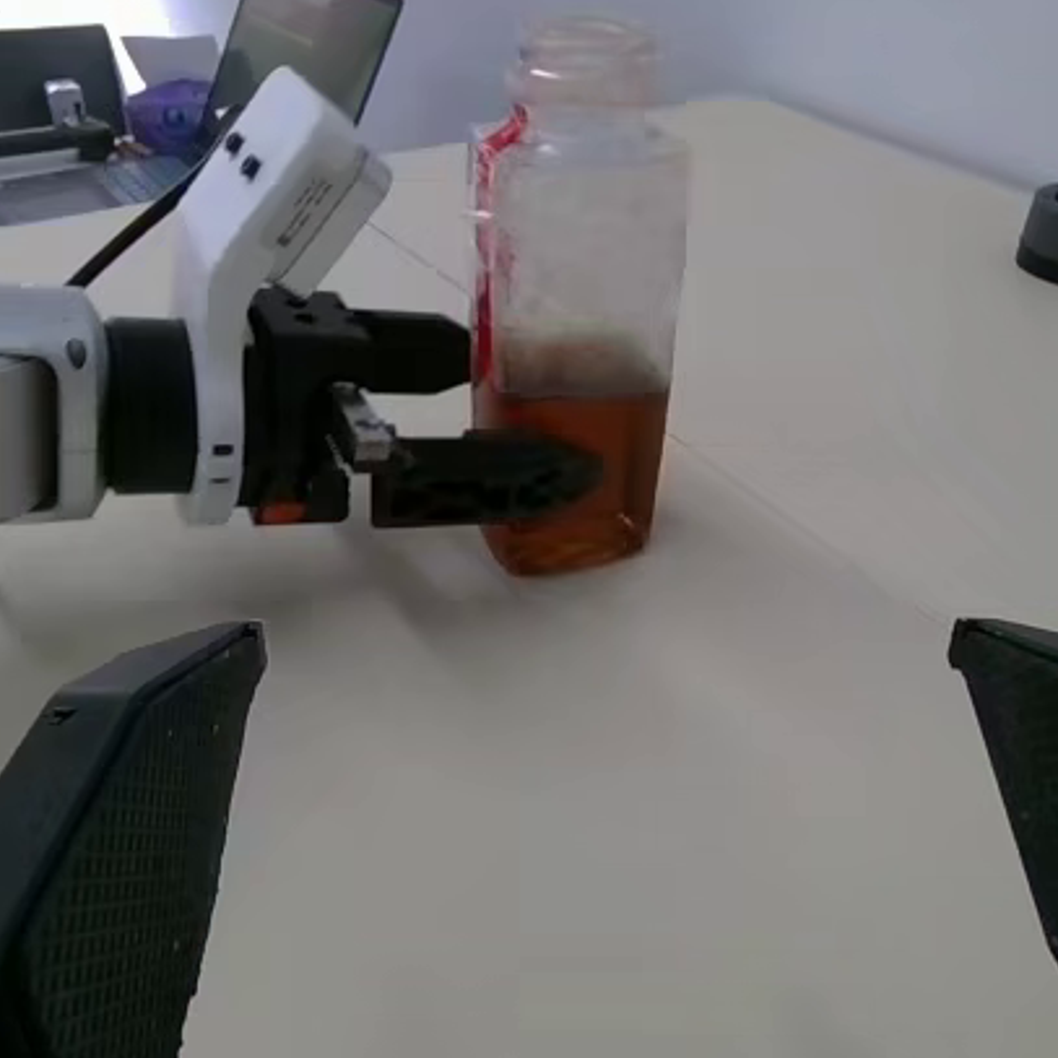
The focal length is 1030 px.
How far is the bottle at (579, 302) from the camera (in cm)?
29.3
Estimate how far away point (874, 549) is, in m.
0.342
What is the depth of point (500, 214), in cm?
26.1
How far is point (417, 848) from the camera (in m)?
0.245
